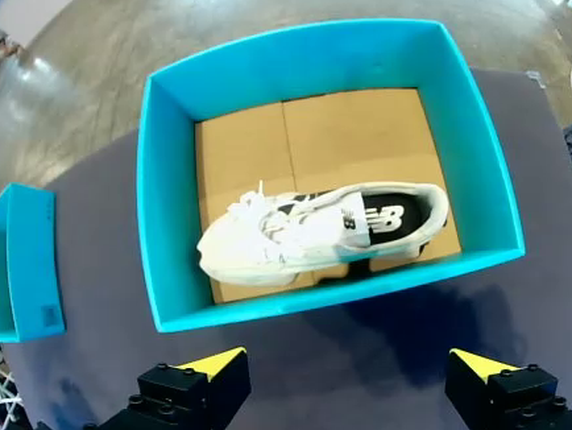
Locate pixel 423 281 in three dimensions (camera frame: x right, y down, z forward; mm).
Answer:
(114, 54, 205)

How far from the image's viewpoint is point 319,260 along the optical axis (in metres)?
0.268

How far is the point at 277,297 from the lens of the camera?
28.9 centimetres

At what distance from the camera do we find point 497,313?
0.303m

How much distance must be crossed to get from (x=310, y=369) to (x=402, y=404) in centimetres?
14.8

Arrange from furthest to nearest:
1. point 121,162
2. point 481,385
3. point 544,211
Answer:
point 121,162, point 544,211, point 481,385

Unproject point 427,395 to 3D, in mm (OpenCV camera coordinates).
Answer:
(195, 260, 300)

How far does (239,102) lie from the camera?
39.0 centimetres

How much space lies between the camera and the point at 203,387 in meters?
0.075

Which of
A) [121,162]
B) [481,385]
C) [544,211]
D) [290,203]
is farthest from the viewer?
[121,162]

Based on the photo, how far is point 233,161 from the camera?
0.398 meters

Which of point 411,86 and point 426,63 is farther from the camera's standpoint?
point 411,86

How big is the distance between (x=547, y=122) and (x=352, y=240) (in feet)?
1.607

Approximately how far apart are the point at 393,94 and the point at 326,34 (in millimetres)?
158

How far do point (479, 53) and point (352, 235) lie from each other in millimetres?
1761

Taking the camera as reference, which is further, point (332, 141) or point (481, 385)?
point (332, 141)

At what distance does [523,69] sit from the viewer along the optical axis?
44.44 inches

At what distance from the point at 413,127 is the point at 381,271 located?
0.219 meters

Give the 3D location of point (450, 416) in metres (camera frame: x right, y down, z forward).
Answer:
(0.237, 0.307, 0.285)

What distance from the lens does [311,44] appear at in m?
0.294

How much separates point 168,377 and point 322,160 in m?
0.343

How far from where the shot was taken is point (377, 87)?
38.2cm

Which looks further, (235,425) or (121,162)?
(121,162)
